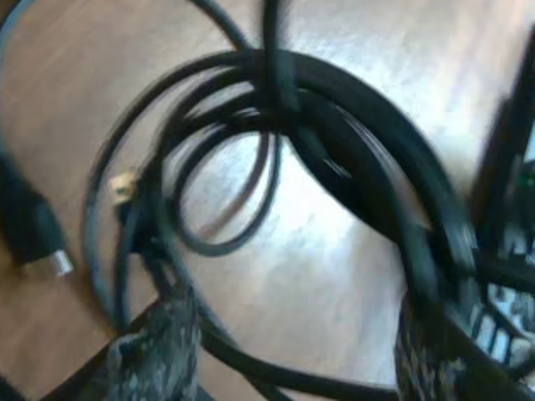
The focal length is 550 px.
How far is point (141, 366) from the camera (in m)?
0.065
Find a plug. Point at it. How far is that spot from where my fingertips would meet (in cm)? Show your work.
Where the fingertips would meet: at (303, 315), depth: about 9.5 cm
Plug: at (29, 226), depth: about 21.5 cm
Forward = object depth - fingertip depth = 21.5 - 9.5 = 12.0 cm
Right of the fingertips: about -10.8 cm
Down from the fingertips: about 0.8 cm
Distance = sqrt(forward^2 + right^2 + down^2) = sqrt(12.0^2 + (-10.8)^2 + 0.8^2) = 16.2 cm
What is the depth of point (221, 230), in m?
0.279
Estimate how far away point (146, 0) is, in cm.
27.3
